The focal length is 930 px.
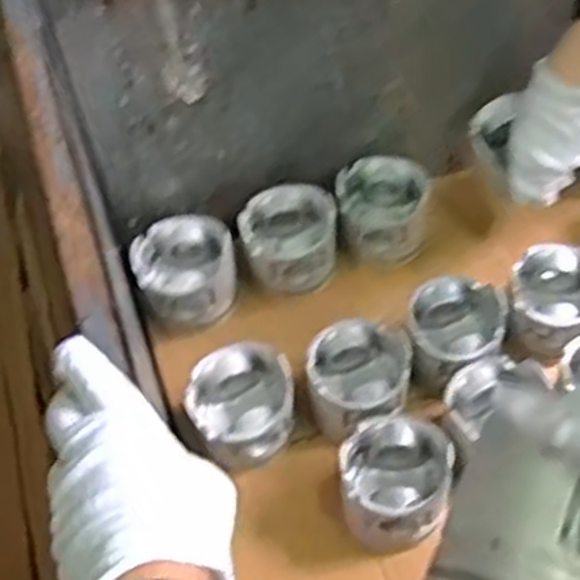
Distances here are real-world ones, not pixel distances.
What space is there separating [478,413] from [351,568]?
172 mm

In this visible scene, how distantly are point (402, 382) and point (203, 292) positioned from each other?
0.702 ft

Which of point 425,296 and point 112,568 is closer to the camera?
point 112,568

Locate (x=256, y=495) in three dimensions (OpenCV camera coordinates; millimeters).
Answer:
(-30, 189, 869)

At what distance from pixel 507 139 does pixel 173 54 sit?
333 mm

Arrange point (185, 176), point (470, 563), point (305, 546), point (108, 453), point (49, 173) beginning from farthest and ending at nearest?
1. point (185, 176)
2. point (305, 546)
3. point (49, 173)
4. point (108, 453)
5. point (470, 563)

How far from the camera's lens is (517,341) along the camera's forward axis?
89.9 cm

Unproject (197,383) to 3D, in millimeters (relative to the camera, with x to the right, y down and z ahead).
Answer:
(-82, 83, 840)

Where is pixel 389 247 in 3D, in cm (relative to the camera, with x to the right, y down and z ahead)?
(10.1, -4.3, 93.8)

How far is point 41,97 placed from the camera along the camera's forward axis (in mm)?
634

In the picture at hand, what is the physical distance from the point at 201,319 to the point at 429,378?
231mm

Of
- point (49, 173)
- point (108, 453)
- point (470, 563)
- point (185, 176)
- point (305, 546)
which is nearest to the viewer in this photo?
point (470, 563)

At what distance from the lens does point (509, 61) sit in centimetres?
94.2

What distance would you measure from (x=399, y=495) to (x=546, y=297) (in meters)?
0.267

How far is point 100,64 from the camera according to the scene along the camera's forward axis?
785 millimetres

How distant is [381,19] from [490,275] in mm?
292

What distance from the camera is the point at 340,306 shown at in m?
0.986

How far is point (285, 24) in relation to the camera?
802 millimetres

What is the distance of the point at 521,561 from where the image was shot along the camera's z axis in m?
0.367

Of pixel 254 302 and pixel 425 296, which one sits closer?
pixel 425 296

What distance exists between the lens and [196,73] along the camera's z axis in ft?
2.672

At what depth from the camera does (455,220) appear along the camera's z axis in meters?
0.994

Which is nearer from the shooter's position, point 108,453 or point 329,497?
point 108,453
